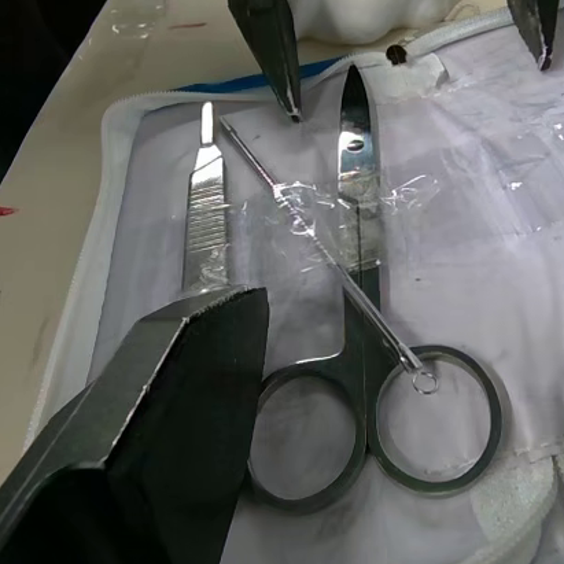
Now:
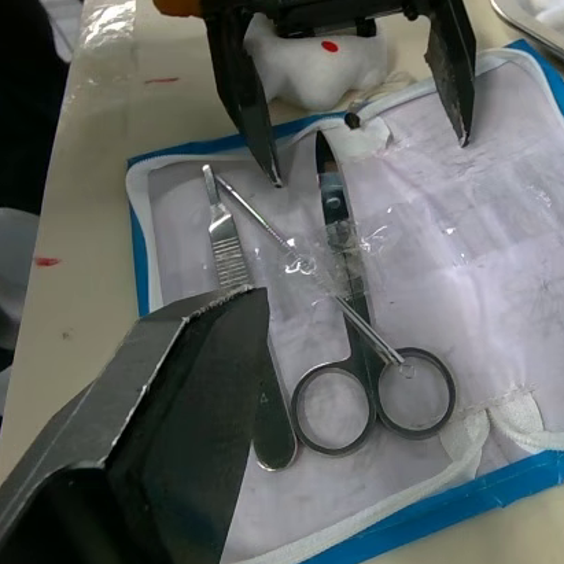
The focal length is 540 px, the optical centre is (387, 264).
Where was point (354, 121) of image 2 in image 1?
[399, 54]
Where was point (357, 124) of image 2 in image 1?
[402, 58]
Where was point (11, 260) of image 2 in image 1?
hidden
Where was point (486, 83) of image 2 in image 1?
out of view
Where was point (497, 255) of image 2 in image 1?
out of view
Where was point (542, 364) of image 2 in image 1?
out of view
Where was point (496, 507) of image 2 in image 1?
out of view
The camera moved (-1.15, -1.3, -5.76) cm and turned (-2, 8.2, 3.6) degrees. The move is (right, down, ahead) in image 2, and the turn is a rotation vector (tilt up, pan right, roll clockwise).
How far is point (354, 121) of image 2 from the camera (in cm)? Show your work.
Same point in image 1: (399, 54)
Lens distortion: small
Without the rotation = (399, 54) rotated by (2, -8.2, -3.6) degrees = (307, 32)
Disparity in y = 32 − 121 = -89 px
Pixels from centre = 32 − 264 = -232 px
Depth = (focal length × move down − pixels from centre × move ahead) ÷ disparity = (540 × (-1.3) − (-232) × (-5.76)) ÷ (-89) = (-702 − 1336.32) ÷ (-89) = -2038.32 ÷ (-89) = 22.9 cm
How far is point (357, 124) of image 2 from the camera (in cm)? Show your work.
Same point in image 1: (402, 58)
Lens distortion: small
Without the rotation = (402, 58) rotated by (2, -8.2, -3.6) degrees = (310, 36)
Disparity in y = 36 − 124 = -88 px
Pixels from centre = 36 − 264 = -228 px
Depth = (focal length × move down − pixels from centre × move ahead) ÷ disparity = (540 × (-1.3) − (-228) × (-5.76)) ÷ (-88) = (-702 − 1313.28) ÷ (-88) = -2015.28 ÷ (-88) = 22.9 cm
